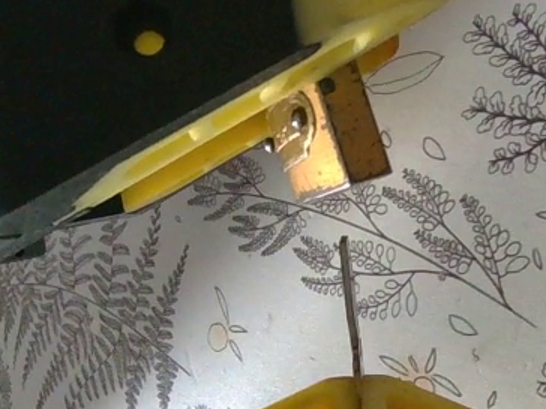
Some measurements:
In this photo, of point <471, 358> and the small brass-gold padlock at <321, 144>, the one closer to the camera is the small brass-gold padlock at <321, 144>.
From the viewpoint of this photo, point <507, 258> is 4.2 inches away.
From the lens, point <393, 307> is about 4.9 inches away.
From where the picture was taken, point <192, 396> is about 6.7 inches away.
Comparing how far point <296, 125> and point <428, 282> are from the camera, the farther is point <428, 282>.
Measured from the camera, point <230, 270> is 6.5 inches away.
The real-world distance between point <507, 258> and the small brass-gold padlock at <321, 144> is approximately 1.8 inches.
